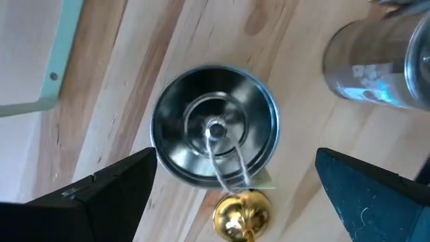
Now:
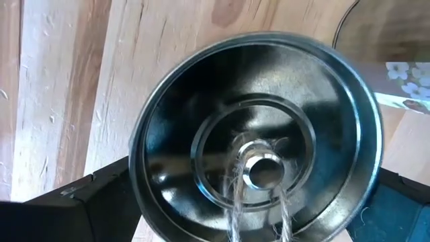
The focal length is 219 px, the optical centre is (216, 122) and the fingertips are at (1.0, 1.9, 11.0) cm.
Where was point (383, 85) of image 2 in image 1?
[351, 81]
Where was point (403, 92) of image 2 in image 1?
[362, 85]
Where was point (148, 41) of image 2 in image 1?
[199, 40]
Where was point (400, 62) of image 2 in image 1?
[360, 65]
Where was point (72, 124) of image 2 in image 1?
[139, 89]
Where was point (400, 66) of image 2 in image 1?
[359, 68]
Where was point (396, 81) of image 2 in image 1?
[357, 78]
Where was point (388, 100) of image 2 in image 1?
[355, 92]
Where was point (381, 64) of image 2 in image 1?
[349, 67]
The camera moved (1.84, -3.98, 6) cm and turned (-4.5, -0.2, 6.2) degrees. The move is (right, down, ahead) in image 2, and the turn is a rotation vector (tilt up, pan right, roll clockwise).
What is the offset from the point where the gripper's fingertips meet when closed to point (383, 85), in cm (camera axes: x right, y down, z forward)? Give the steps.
Match in image 1: (351, 81)
Lens distortion: small
Corrected for the turn = (351, 81) rotated by (4.5, 0.2, -6.2) degrees = (349, 48)
Disparity in y = 48 - 85 = -37 px
Pixels from centre = 48 - 122 = -74 px
Depth = (focal length * move down - pixels from centre * move ahead) / disparity = (219 * (-3.98) - (-74) * 6) / (-37) = (-871.62 - (-444)) / (-37) = -427.62 / (-37) = 11.6 cm
Right of the camera ~ 9.0 cm
Down from the camera ~ -2.0 cm
From the fingertips = (right, down, depth) - fingertips = (9.0, -2.0, 11.6) - (1.0, 1.9, 11.0) = (8.0, -3.9, 0.6) cm
If I closed now, would that point be between the fingertips? no
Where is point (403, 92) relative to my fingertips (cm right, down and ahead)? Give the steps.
Match in image 1: (362, 85)
Lens distortion: small
Corrected for the turn = (362, 85) rotated by (4.5, 0.2, -6.2) degrees = (360, 51)
Disparity in x = 360 - 403 = -43 px
Pixels from centre = 360 - 216 = 144 px
Depth = (focal length * move right - pixels from centre * move ahead) / disparity = (219 * 1.84 - 144 * 6) / (-43) = (402.96 - 864) / (-43) = -461.04 / (-43) = 10.7 cm
Right of the camera ~ 9.3 cm
Down from the camera ~ -1.5 cm
From the fingertips = (right, down, depth) - fingertips = (9.3, -1.5, 10.7) - (1.0, 1.9, 11.0) = (8.3, -3.4, -0.3) cm
If I closed now, would that point be between the fingertips? no
